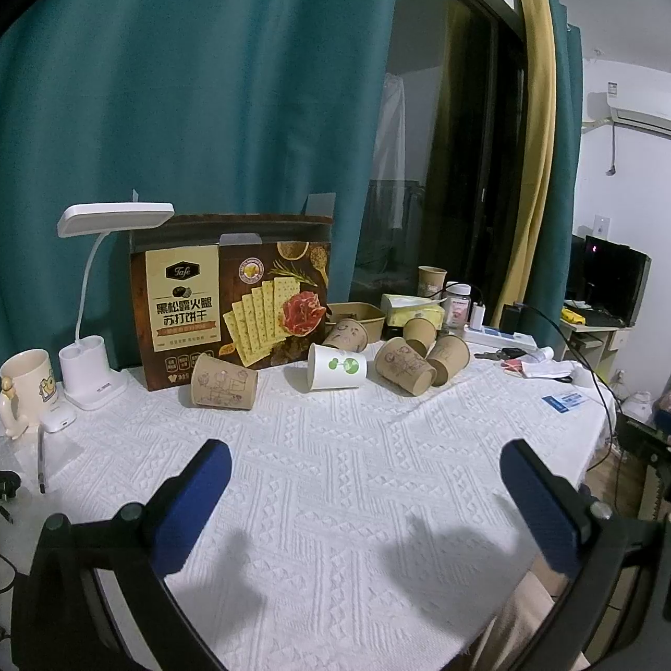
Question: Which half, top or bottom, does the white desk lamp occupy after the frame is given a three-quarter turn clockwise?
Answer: bottom

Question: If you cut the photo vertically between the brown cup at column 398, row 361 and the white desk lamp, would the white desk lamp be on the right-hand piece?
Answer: no

